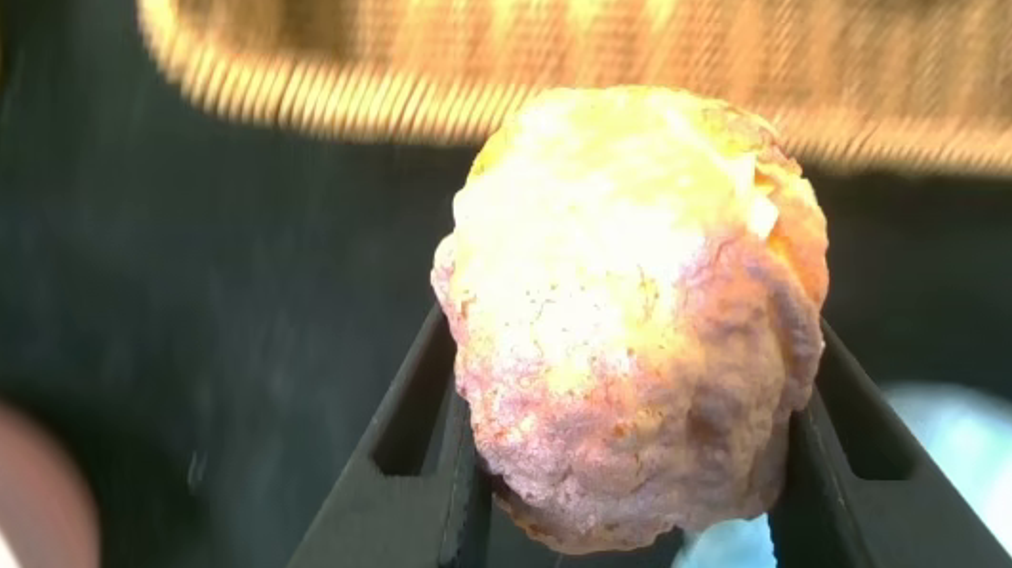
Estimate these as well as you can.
Width of the orange-brown bun please. (in meters)
Answer: 0.049 m
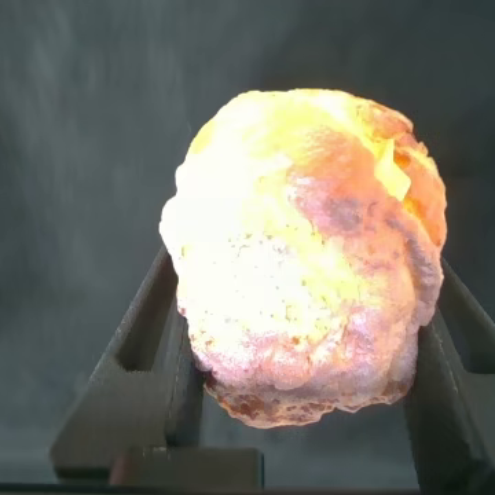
Width of the round orange-brown bun please. (in meters)
Answer: 0.050 m
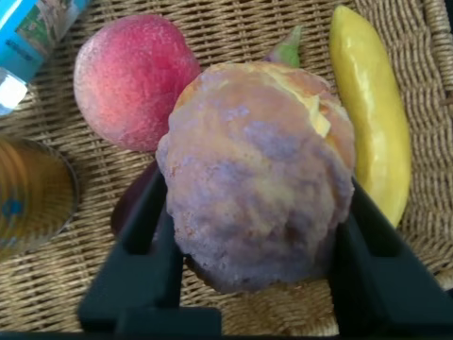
Width of the bun please. (in meters)
Answer: 0.065 m
